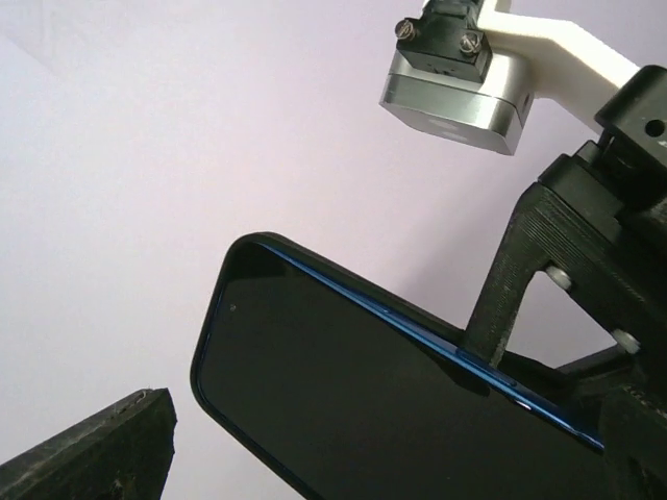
depth of the surface at (426, 92)
I need it in centimetres.
Around 13 centimetres.
If I'm looking through this camera, how far away is the surface at (132, 250) in centimetres?
Estimated at 40 centimetres.
In this picture, how far from the camera is the surface at (648, 139) in centimetres?
It's about 7 centimetres away.
What depth does the camera see the surface at (204, 243) at in centimetres?
Somewhere near 41 centimetres.
Say how far the surface at (426, 92) is from the surface at (532, 73). I need it in centimetres.
roughly 3 centimetres
